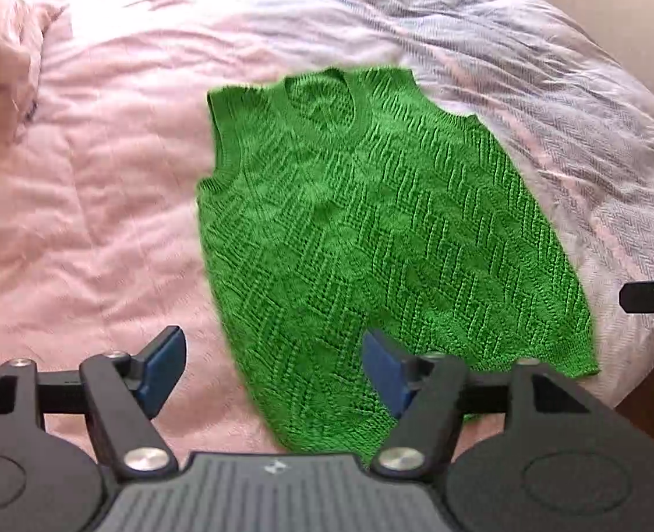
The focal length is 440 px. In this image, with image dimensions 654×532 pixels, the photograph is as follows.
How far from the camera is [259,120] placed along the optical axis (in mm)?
592

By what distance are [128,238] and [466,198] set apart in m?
0.418

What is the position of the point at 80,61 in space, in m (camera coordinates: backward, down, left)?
(-0.658, -0.383, 0.460)

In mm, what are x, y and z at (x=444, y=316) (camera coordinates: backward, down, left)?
(-445, 54, -124)

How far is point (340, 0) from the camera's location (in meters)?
0.809

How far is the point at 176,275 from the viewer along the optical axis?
0.458m

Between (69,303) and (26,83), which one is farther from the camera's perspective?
(26,83)

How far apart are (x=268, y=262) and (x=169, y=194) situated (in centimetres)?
17.6

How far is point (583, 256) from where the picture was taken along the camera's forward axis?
1.684 feet

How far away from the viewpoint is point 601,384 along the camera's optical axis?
1.356 ft

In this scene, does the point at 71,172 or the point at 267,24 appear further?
the point at 267,24

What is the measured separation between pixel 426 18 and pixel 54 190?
0.795m

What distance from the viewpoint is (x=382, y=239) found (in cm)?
48.8

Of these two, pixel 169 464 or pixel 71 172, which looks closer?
pixel 169 464

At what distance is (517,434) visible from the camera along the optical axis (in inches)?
2.69

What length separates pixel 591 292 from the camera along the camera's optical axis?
18.72 inches

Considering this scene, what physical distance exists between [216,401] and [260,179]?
281mm

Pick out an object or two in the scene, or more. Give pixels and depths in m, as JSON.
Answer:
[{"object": "pink cover", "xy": [13, 233], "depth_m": 0.460}, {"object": "grey-striped blanket", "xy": [549, 57], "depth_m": 0.775}, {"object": "green knitted vest", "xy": [379, 233], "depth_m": 0.491}]
